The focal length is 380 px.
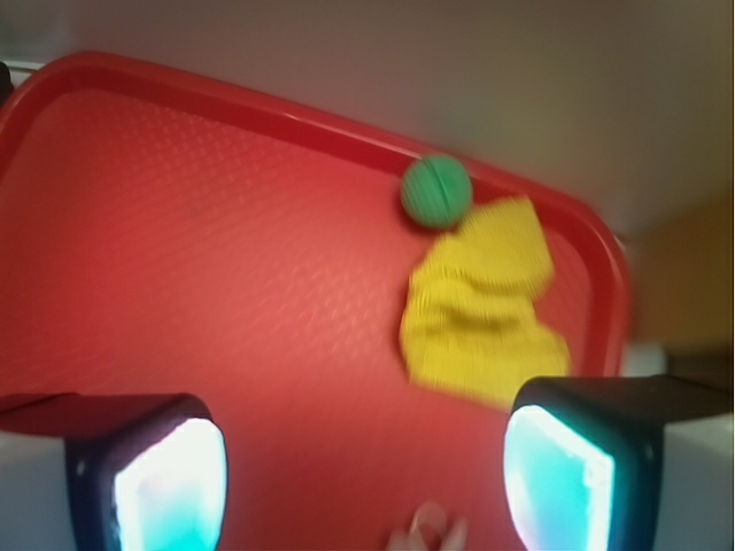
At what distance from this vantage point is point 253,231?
21.5 centimetres

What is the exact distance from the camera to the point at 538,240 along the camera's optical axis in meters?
0.21

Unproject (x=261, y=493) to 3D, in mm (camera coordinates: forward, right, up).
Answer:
(188, -45, -108)

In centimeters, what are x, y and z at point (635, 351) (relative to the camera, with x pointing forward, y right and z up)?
(20.6, 16.4, -4.0)

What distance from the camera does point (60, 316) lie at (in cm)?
19.7

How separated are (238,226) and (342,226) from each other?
0.196 ft

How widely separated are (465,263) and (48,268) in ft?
0.76

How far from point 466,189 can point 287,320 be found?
120mm

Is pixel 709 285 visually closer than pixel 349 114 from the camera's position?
Yes

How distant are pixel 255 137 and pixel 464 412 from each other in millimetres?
200

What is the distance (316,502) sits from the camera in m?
0.19

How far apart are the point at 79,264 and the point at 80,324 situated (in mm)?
34

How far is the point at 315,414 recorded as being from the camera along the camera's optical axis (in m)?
0.20

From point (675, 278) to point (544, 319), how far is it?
7.0cm

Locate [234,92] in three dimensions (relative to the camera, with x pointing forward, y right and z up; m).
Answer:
(0.217, -0.067, 0.111)

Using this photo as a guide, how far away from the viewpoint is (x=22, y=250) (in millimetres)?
202

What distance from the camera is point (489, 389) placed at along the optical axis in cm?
20.4

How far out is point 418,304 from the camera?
19.7cm

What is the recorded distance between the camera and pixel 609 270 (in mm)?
212
